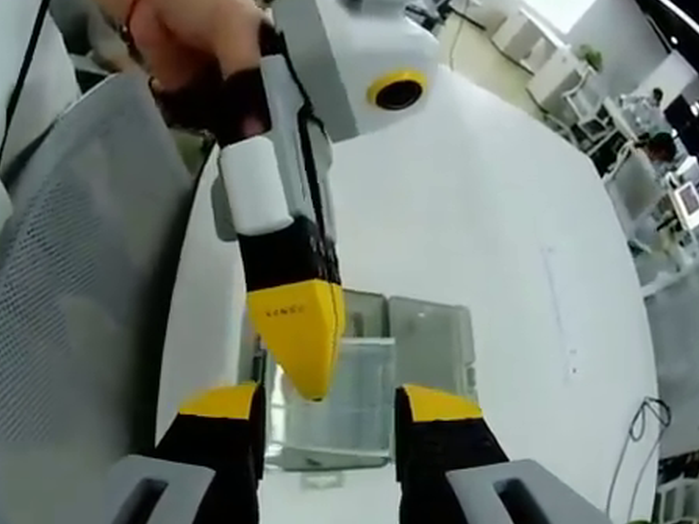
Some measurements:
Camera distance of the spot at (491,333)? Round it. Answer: 41 centimetres
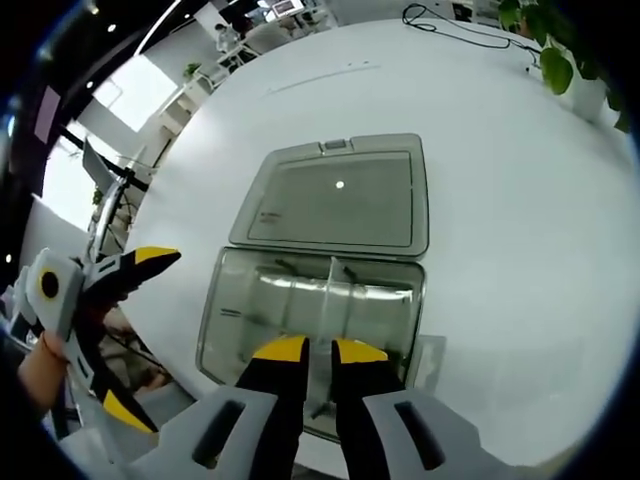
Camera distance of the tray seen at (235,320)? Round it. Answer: 18 centimetres
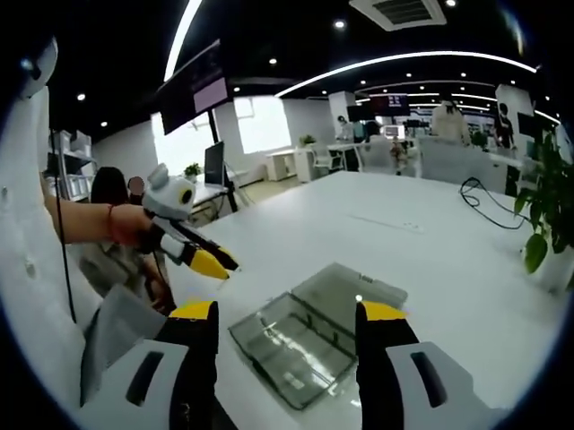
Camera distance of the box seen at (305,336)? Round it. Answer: 25 centimetres
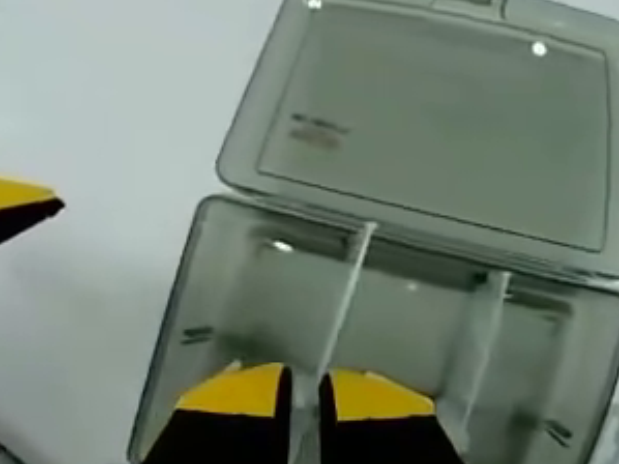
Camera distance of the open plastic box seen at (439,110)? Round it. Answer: 16 centimetres
